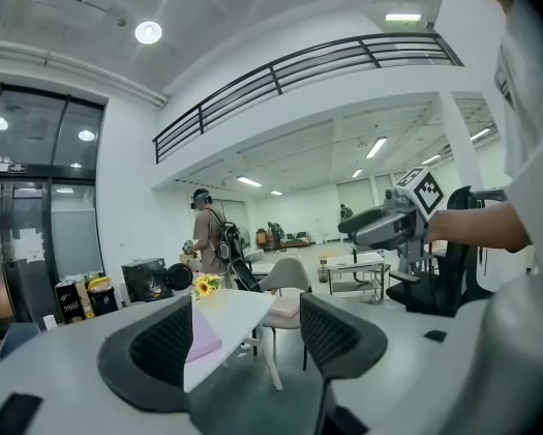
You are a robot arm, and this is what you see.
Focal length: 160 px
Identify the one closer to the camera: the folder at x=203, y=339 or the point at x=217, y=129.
That would be the folder at x=203, y=339.
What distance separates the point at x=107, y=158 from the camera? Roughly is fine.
Close to 193 cm.
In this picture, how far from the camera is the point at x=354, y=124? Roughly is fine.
Maybe 249 cm.
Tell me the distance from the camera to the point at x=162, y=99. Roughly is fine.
282 cm from the camera.
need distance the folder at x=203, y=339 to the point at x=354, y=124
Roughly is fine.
~342 cm
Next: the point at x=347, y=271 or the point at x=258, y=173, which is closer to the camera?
The point at x=347, y=271 is nearer the lens.
